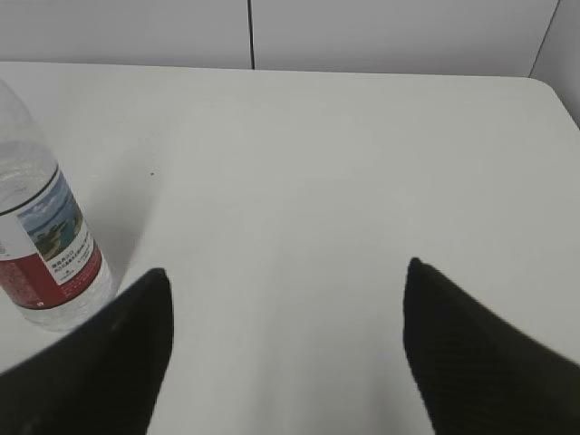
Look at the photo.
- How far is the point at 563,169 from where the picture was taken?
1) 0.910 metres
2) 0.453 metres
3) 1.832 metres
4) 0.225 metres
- 2) 0.453 metres
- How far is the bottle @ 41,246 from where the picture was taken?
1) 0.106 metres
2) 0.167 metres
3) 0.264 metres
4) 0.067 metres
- 3) 0.264 metres
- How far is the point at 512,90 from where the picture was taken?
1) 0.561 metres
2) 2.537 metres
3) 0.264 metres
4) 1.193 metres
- 1) 0.561 metres
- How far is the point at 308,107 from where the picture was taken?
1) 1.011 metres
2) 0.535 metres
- 2) 0.535 metres
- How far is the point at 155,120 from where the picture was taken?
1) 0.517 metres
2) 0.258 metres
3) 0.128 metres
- 1) 0.517 metres
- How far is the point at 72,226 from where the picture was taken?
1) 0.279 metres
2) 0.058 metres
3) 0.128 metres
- 1) 0.279 metres
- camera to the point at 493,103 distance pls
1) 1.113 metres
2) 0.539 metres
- 2) 0.539 metres
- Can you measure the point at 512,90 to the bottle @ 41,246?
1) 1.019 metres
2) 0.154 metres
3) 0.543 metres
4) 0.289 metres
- 3) 0.543 metres
